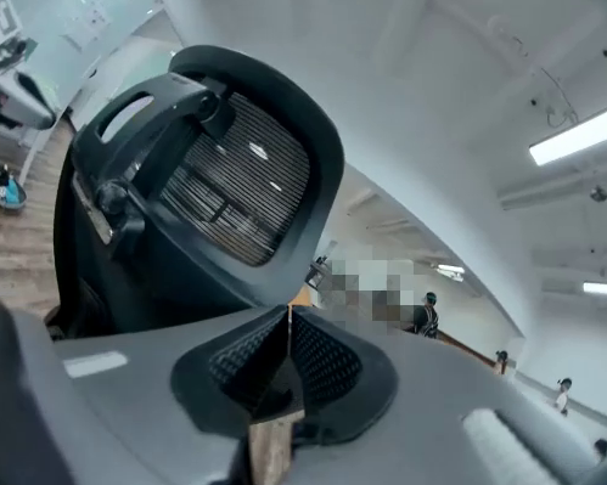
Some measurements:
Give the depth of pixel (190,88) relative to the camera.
101mm.
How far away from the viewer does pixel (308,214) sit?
193mm.
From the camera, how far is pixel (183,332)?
71mm.
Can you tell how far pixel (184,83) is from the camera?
100mm.
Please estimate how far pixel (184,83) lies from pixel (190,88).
11mm.
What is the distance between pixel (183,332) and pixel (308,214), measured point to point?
153mm.
